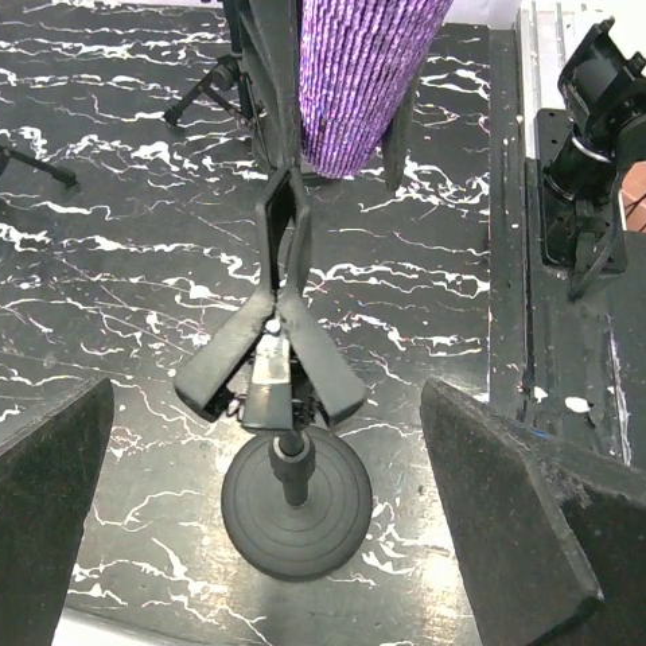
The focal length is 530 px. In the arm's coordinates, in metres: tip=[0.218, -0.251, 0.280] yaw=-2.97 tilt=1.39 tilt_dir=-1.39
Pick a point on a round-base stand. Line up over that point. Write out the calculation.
Round-base stand: pixel (292, 544)
Spot straight below the gripper: (266, 391)
Gap right in the image ≈ 0.001 m
Gap up in the image ≈ -0.009 m
Image right, in the arm's axes = (cos(yaw), sin(yaw)) = (cos(-2.97), sin(-2.97)) = (-0.985, -0.171)
Image up, in the arm's axes = (-sin(yaw), cos(yaw)) = (0.171, -0.985)
Move = gap right × image right + gap up × image up = 0.001 × (-0.985, -0.171) + (-0.009) × (0.171, -0.985) = (-0.003, 0.009) m
Goal = tip + move = (0.218, -0.251) + (-0.003, 0.009) = (0.215, -0.242) m
Length of the move = √((-0.003)² + 0.009²) = 0.009 m
Lined up already (within 0.02 m)? 0.009 < 0.02, so yes
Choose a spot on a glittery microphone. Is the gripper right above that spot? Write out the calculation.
Glittery microphone: pixel (365, 47)
Spot straight below the gripper: (266, 391)
Gap right in the image ≈ 0.030 m
Gap up in the image ≈ 0.082 m
Image right, in the arm's axes = (cos(yaw), sin(yaw)) = (cos(-2.97), sin(-2.97)) = (-0.985, -0.171)
Image up, in the arm's axes = (-sin(yaw), cos(yaw)) = (0.171, -0.985)
Move = gap right × image right + gap up × image up = 0.030 × (-0.985, -0.171) + 0.082 × (0.171, -0.985) = (-0.016, -0.086) m
Goal = tip + move = (0.218, -0.251) + (-0.016, -0.086) = (0.202, -0.337) m
Length of the move = √((-0.016)² + (-0.086)²) = 0.087 m
Lined up (within 0.02 m)? 0.087 ≥ 0.02, so no
